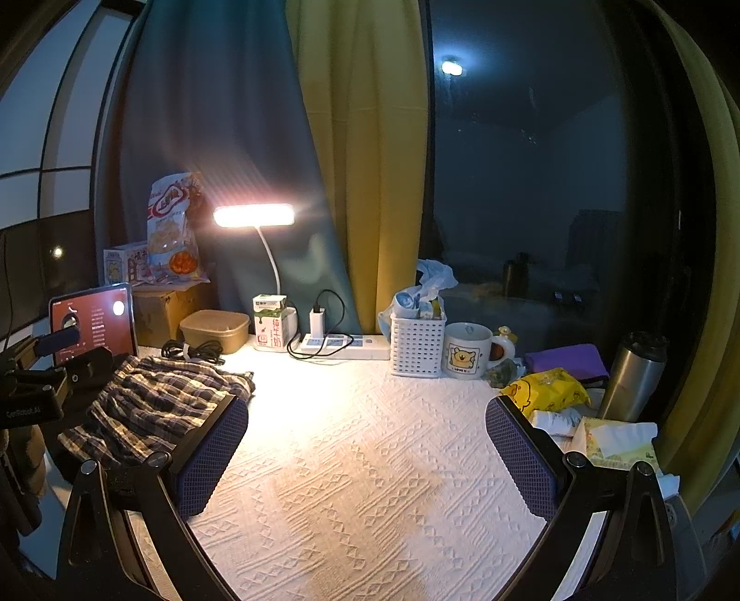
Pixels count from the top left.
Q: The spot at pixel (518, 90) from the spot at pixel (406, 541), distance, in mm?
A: 968 mm.
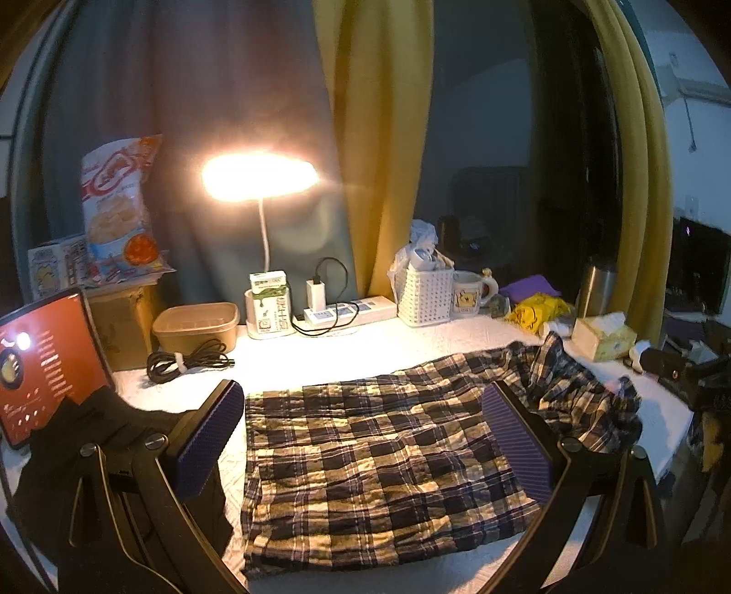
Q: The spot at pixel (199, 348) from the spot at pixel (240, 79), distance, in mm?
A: 471 mm.
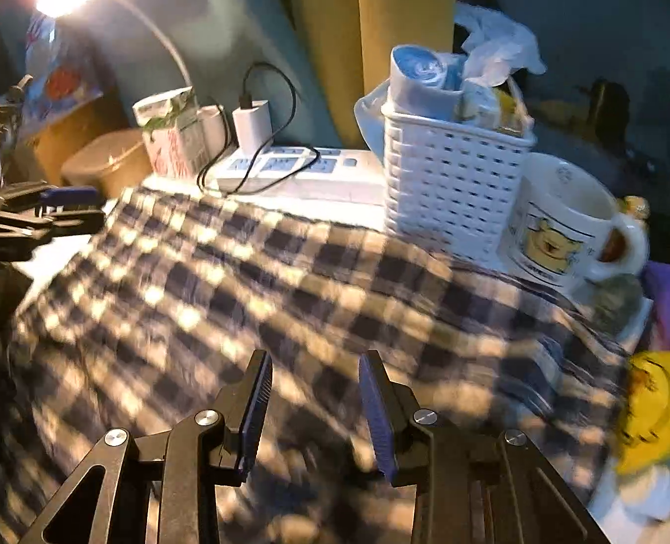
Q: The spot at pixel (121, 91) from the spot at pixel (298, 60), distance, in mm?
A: 345 mm.
